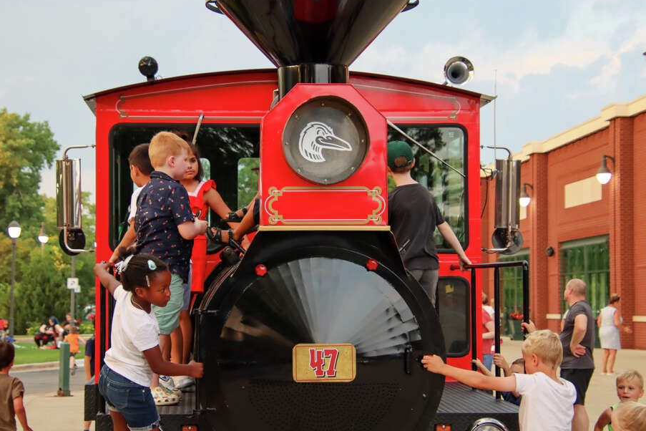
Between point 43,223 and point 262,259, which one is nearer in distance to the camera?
point 262,259

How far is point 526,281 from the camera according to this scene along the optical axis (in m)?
5.25

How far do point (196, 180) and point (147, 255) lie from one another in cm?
116

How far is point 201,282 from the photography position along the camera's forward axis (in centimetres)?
570

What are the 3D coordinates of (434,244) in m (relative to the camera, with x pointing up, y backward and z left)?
(-0.18, -5.69, -0.69)

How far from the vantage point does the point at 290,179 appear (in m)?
4.73

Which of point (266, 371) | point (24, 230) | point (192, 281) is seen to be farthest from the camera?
point (24, 230)

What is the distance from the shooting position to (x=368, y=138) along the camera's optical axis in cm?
467

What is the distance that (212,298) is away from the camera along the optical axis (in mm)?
4346

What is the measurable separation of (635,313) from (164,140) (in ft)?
88.4

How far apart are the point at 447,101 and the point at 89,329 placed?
1582 inches

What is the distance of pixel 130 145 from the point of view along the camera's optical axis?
617 cm

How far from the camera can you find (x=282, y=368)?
428 cm

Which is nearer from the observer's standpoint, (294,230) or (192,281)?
(294,230)

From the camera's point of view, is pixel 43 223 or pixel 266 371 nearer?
pixel 266 371

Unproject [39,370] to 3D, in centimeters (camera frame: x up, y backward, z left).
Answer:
(-389, -2286, 710)

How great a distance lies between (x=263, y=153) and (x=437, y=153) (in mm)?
2174

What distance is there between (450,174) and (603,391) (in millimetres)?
10278

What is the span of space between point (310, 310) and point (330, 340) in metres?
0.17

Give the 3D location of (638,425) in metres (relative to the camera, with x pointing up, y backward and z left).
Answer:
(-1.04, -4.60, -1.56)

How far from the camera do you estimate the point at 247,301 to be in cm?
430

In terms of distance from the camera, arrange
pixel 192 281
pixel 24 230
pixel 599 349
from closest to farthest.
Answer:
pixel 192 281 → pixel 599 349 → pixel 24 230

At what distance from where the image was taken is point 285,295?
14.2 ft
